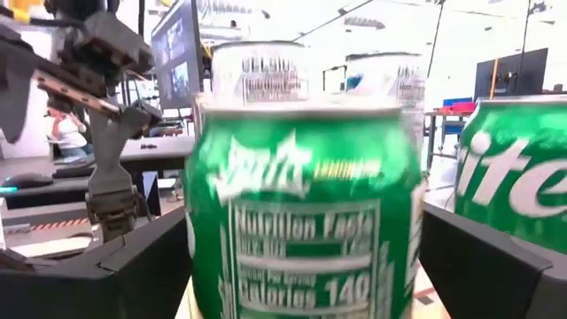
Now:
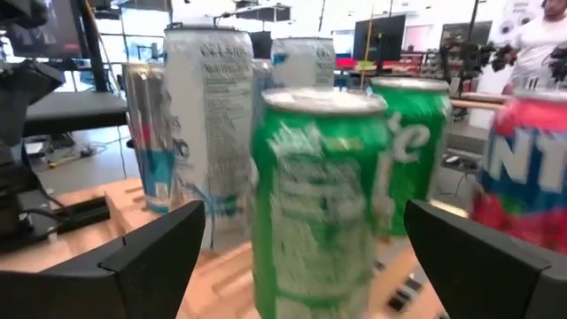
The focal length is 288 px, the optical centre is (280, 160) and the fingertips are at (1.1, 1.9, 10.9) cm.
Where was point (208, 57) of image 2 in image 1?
[249, 71]
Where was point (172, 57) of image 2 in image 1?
[217, 76]
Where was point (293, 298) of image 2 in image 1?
out of view
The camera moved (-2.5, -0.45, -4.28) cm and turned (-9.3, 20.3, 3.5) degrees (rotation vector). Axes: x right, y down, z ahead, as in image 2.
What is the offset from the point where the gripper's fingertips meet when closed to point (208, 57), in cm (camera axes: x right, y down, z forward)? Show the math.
In image 1: (249, 71)
Lens distortion: small
Corrected for the turn = (249, 71) rotated by (9.3, -20.3, -3.5) degrees = (121, 8)
Parallax in x = 121 - 208 = -87 px
Pixels from centre = 121 - 280 = -159 px
Depth = (focal length * move right - pixels from centre * move ahead) / parallax = (288 * (-2.5) - (-159) * (-4.28)) / (-87) = (-720 - 680.52) / (-87) = -1400.52 / (-87) = 16.1 cm
Right of the camera = (x - centre x) * depth / focal length = (208 - 280) * 16.1 / 288 = -4.0 cm
Down from the camera = (y - centre y) * depth / focal length = (57 - 160) * 16.1 / 288 = -5.8 cm
Offset = (right, down, depth) - fingertips = (-4.0, -5.8, 16.1) - (1.1, 1.9, 10.9) = (-5.1, -7.7, 5.2) cm
Between the fingers? no
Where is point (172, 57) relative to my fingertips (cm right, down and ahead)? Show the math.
In image 1: (217, 76)
Lens distortion: small
Corrected for the turn = (217, 76) rotated by (9.3, -20.3, -3.5) degrees = (77, 11)
Parallax in x = 77 - 172 = -95 px
Pixels from centre = 77 - 280 = -203 px
Depth = (focal length * move right - pixels from centre * move ahead) / parallax = (288 * (-2.5) - (-203) * (-4.28)) / (-95) = (-720 - 868.84) / (-95) = -1588.84 / (-95) = 16.7 cm
Right of the camera = (x - centre x) * depth / focal length = (172 - 280) * 16.7 / 288 = -6.3 cm
Down from the camera = (y - centre y) * depth / focal length = (57 - 160) * 16.7 / 288 = -6.0 cm
Offset = (right, down, depth) - fingertips = (-6.3, -6.0, 16.7) - (1.1, 1.9, 10.9) = (-7.4, -7.9, 5.8) cm
Between the fingers? no
